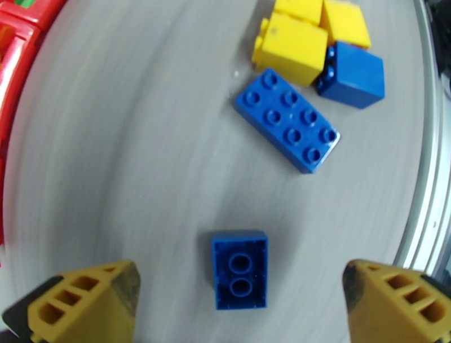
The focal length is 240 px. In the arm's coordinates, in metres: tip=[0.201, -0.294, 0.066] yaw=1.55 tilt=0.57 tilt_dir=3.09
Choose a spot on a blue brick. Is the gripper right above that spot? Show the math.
Blue brick: at (351, 79)
Where the gripper would land: (237, 255)
Error right in the image: about 0.069 m
Error up in the image: about 0.104 m
Image right, in the arm's axes = (cos(yaw), sin(yaw)) = (cos(1.55), sin(1.55)) = (0.021, 1.000)
Image up, in the arm's axes = (-sin(yaw), cos(yaw)) = (-1.000, 0.021)
Move = error right * image right + error up * image up = 0.069 * (0.021, 1.000) + 0.104 * (-1.000, 0.021) = (-0.103, 0.071) m
New position = tip + move = (0.201, -0.294) + (-0.103, 0.071) = (0.098, -0.223) m
Distance to move = sqrt((-0.103)^2 + 0.071^2) = 0.125 m
Lined up (within 0.02 m)? 0.125 >= 0.02, so no
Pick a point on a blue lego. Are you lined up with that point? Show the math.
Blue lego: at (270, 104)
Where the gripper would land: (237, 255)
Error right in the image: about 0.018 m
Error up in the image: about 0.088 m
Image right, in the arm's axes = (cos(yaw), sin(yaw)) = (cos(1.55), sin(1.55)) = (0.021, 1.000)
Image up, in the arm's axes = (-sin(yaw), cos(yaw)) = (-1.000, 0.021)
Move = error right * image right + error up * image up = 0.018 * (0.021, 1.000) + 0.088 * (-1.000, 0.021) = (-0.088, 0.020) m
New position = tip + move = (0.201, -0.294) + (-0.088, 0.020) = (0.113, -0.274) m
Distance to move = sqrt((-0.088)^2 + 0.020^2) = 0.090 m
Lined up (within 0.02 m)? 0.090 >= 0.02, so no
